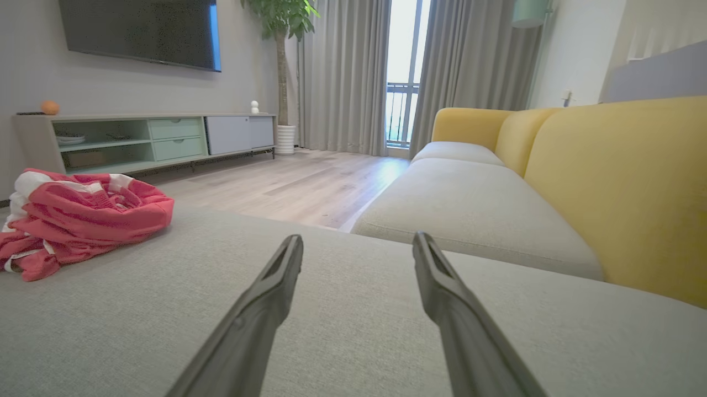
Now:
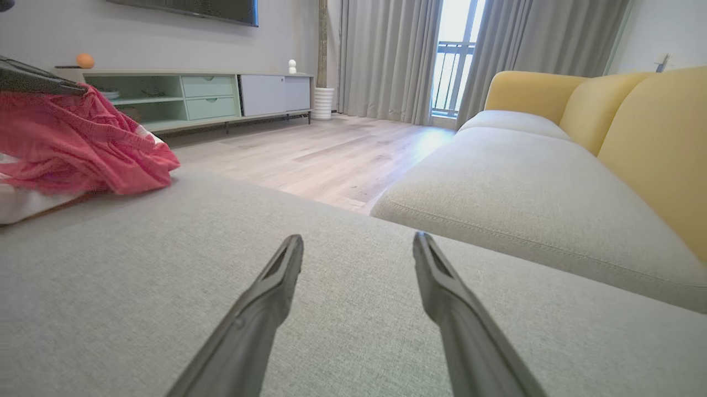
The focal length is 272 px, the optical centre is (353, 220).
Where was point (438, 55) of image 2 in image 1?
[388, 94]
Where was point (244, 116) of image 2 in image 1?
[210, 154]
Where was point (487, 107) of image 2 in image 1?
[434, 138]
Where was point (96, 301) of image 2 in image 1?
[190, 298]
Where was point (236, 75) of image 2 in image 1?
[202, 117]
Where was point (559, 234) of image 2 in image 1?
[489, 236]
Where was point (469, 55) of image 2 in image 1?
[415, 94]
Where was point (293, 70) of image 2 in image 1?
[255, 110]
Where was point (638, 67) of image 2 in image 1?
[551, 101]
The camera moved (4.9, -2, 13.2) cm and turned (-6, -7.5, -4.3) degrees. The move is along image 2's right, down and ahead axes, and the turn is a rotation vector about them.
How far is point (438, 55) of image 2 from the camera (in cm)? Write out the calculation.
Match in image 1: (388, 94)
Lens distortion: small
Corrected for the turn = (388, 94) rotated by (6, 7.5, 4.3) degrees = (440, 58)
Parallax in y = 58 − 55 = 3 px, too small to triangulate
Depth by eye ≈ 328.2 cm
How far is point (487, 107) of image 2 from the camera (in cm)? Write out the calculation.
Match in image 1: (434, 138)
Lens distortion: small
Corrected for the turn = (434, 138) rotated by (6, 7.5, 4.3) degrees = (486, 109)
Parallax in y = 109 − 107 = 2 px, too small to triangulate
Depth by eye ≈ 242.7 cm
